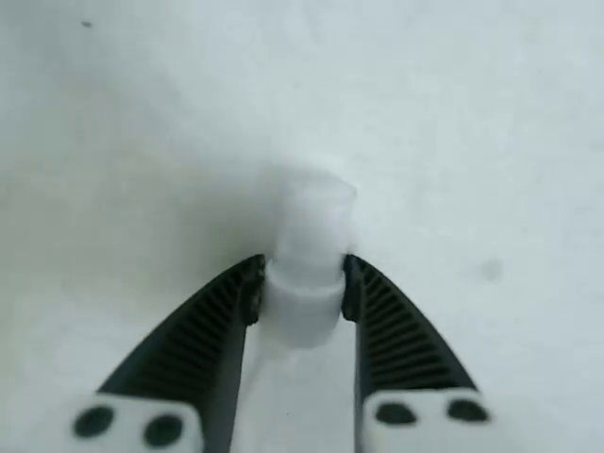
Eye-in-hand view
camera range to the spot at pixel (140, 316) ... 5.7 in.
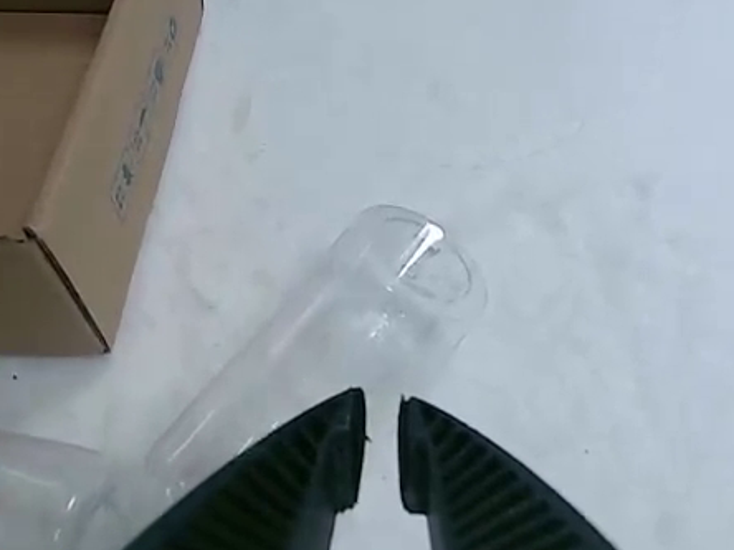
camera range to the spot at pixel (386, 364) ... 8.4 in.
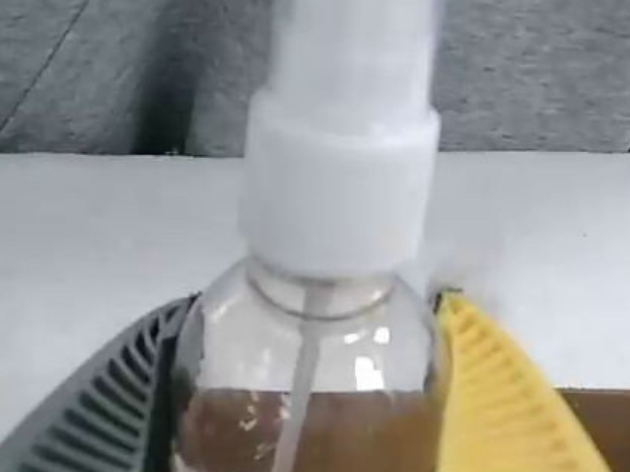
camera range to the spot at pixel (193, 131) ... 11.6 in.
